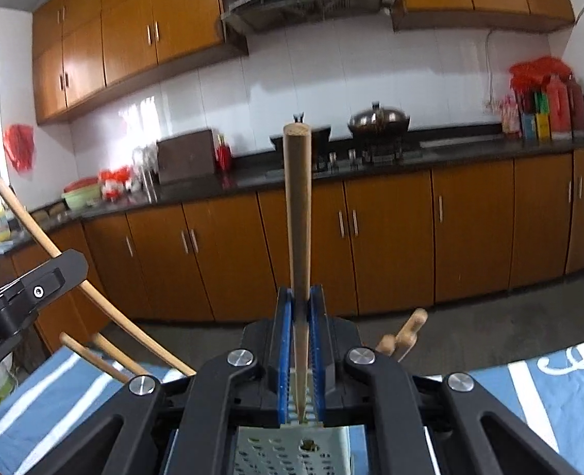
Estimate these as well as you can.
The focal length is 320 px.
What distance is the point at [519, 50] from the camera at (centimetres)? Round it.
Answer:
The camera sees the point at [519, 50] at a depth of 134 centimetres.
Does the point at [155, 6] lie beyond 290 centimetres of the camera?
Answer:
nope
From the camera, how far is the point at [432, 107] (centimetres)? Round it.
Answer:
The distance from the camera to the point at [432, 107] is 159 centimetres.
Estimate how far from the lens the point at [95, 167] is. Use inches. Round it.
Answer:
Looking through the camera, the point at [95, 167] is about 83 inches away.
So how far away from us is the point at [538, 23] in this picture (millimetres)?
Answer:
In camera coordinates, the point at [538, 23] has a depth of 1094 millimetres.
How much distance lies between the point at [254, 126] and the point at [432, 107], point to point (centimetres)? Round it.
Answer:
The 3D distance between the point at [254, 126] and the point at [432, 107] comes to 106 centimetres.
